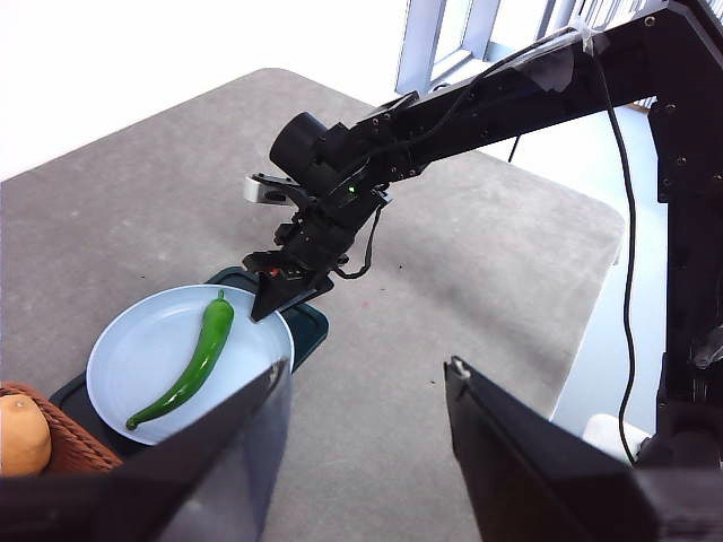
Pixel 680,261 appears at a camera distance of 401 mm.
Pixel 323,281 appears at a camera distance of 553 mm.
Pixel 542,279 appears at a camera distance of 725 mm.
Pixel 54,238 appears at a camera distance of 653 mm.
Pixel 416,303 appears at a camera distance of 660 mm.
Pixel 585,242 appears at a camera distance of 799 mm.
